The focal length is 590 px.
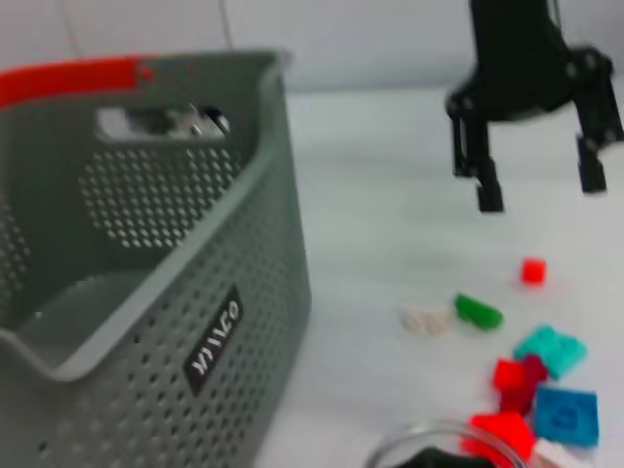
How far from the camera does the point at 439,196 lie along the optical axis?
1.877 feet

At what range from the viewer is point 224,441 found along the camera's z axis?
29.0cm

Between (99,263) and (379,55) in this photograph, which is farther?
(379,55)

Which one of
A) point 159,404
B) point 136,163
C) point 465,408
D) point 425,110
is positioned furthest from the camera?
point 425,110

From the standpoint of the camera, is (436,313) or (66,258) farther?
(66,258)

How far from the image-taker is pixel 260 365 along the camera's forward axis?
1.081ft

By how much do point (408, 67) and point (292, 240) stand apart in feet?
1.882

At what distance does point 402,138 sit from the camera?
2.323 ft

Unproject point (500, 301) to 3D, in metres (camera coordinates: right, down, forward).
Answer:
(0.139, 0.046, 0.425)

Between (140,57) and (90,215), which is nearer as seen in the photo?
(140,57)

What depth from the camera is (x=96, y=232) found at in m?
0.501

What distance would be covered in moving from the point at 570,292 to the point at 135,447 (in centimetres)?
32.1

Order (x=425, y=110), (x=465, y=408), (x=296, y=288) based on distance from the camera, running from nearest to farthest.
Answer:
(x=465, y=408), (x=296, y=288), (x=425, y=110)

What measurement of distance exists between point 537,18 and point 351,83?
58.2 cm

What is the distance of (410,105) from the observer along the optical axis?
0.804 m

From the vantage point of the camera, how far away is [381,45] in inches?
34.30

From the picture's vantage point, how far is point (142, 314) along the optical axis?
213 millimetres

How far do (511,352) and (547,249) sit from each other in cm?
12.5

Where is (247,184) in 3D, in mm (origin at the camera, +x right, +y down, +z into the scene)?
(-29, -26, 293)

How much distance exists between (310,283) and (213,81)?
0.572 feet

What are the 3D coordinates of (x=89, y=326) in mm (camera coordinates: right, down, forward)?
(-169, 69, 467)

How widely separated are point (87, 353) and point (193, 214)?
282 millimetres

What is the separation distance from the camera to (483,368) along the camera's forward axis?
37.3 centimetres
